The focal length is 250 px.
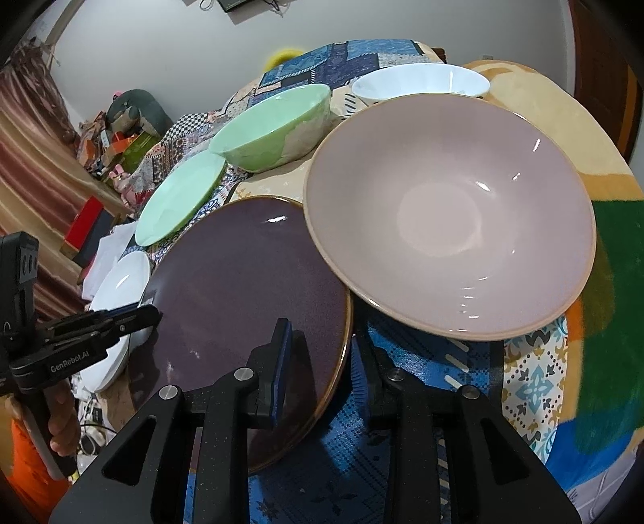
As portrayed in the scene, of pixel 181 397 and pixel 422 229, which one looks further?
pixel 422 229

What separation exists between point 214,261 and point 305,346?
0.357 ft

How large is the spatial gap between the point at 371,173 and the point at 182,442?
0.166m

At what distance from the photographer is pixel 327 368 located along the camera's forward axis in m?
0.103

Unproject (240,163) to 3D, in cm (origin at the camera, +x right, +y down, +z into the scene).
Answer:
(-7.3, -10.3, 22.2)

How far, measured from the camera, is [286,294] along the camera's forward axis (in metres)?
0.142

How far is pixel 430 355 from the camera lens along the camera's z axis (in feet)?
0.336

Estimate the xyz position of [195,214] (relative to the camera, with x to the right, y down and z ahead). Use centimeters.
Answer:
(-13.8, -6.1, 25.9)

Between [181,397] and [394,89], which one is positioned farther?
[394,89]

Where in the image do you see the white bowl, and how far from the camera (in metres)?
(419, 83), 0.216 metres

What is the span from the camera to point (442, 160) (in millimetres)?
143

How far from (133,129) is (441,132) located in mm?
1892

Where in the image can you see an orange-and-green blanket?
(608, 242)

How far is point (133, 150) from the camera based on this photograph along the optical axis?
1.129 meters

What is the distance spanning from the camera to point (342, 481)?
8.2 cm

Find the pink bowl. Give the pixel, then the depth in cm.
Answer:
(451,218), 13.8 cm

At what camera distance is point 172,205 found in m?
0.330

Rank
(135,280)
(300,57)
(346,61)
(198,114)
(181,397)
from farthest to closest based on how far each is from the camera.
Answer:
(198,114) > (300,57) > (346,61) > (135,280) > (181,397)

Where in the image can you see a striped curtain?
[36, 173]

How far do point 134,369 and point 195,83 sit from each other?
1735 mm

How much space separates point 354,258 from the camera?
4.44 inches
